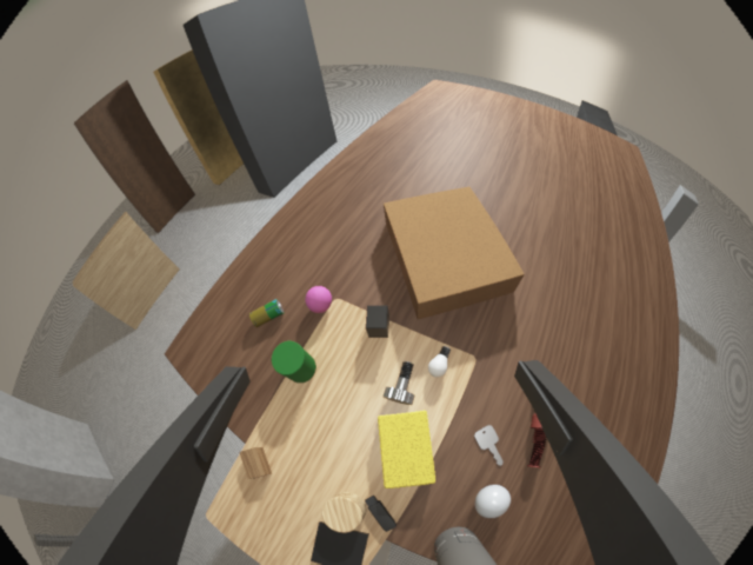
Operator: How does the arm need to move the fingertips, in the gripper frame, to reach the sponge at 406,450, in cm? Leave out the unit. Count right and down and forward as positive.
Robot: [+3.1, +20.3, +11.0]
Operator: left shift needed to align gripper with the bolt at 401,386? Yes or no?
Robot: no
Operator: How far forward of the tool tip is the cylinder at 293,361, along the tool axis, in cm? Leave out the unit.
Robot: 19.0
Operator: Tell me whether point 347,344 or the bulb is closer to the end effector's fingertips.
Robot: bulb
Operator: What's the planar correction from the current tool axis to the can at 460,549, in cm? Leave out the unit. Positive means right and down.
Robot: [+7.9, +23.3]
Operator: how much further forward from the jaw tips to point 346,409
I need it in cm. Leave out the unit.
Robot: 17.8
